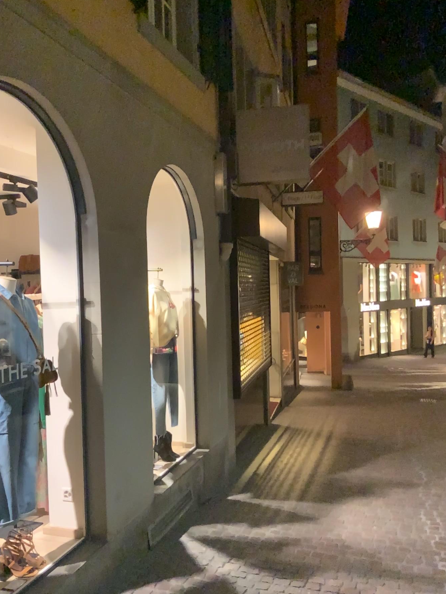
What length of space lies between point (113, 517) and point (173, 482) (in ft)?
3.73

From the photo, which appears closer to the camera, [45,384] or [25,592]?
[25,592]

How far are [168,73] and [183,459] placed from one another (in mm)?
3344

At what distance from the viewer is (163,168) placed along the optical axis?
4.34 metres

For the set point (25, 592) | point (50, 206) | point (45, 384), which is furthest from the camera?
point (50, 206)

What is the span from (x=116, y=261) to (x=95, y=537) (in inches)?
68.5

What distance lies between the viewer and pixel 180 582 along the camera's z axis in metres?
3.27

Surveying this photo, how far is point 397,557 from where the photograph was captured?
3740mm

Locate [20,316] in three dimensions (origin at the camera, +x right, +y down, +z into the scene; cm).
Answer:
(-112, 11, 296)

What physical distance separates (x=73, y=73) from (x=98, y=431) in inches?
85.1

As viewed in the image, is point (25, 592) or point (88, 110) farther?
point (88, 110)

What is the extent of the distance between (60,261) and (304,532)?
2732 millimetres

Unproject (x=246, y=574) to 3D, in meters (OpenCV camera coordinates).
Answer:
(0.15, 1.77, 3.39)

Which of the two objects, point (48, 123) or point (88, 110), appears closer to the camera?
point (48, 123)

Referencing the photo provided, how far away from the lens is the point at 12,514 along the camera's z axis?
2.93m

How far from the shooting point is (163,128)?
430cm

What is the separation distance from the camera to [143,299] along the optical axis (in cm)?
370

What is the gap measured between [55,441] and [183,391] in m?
1.85

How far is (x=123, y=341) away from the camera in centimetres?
351

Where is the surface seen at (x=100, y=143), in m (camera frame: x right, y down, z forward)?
(-0.77, -0.97, 3.38)

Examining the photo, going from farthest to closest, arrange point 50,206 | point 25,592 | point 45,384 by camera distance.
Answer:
point 50,206
point 45,384
point 25,592

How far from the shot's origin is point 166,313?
484cm

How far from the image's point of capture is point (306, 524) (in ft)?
14.0
